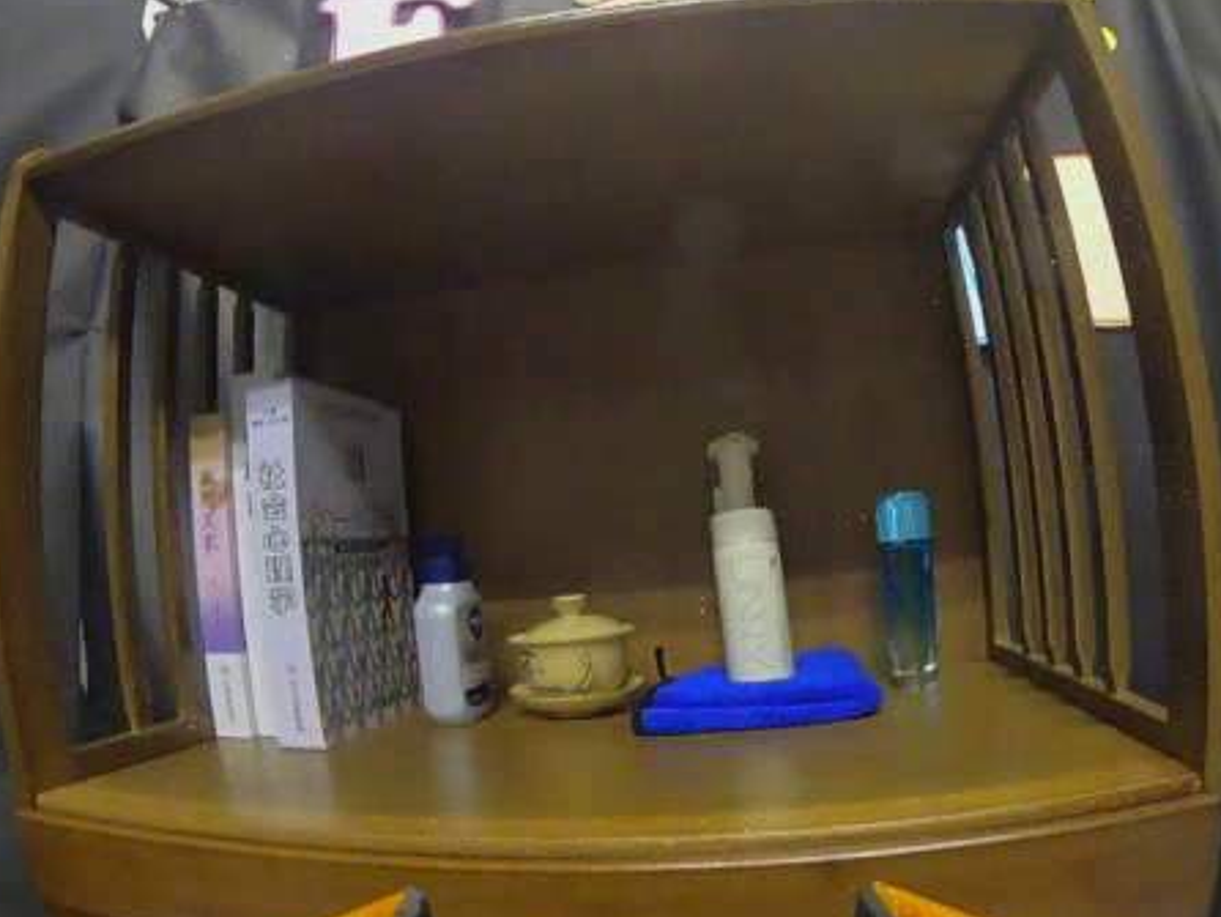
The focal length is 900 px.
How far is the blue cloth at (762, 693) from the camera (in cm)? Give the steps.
Physical size ≈ 13.1 cm
Endpoints: (640, 711), (867, 678)
Apparent size = √((867 − 640)² + (711 − 678)²) = 229 px
Distance = focal length × physical size ÷ apparent size = 900 × 13.1 ÷ 229 = 51.5 cm
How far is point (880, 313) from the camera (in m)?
0.650
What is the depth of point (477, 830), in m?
0.342
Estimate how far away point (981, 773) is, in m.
0.352
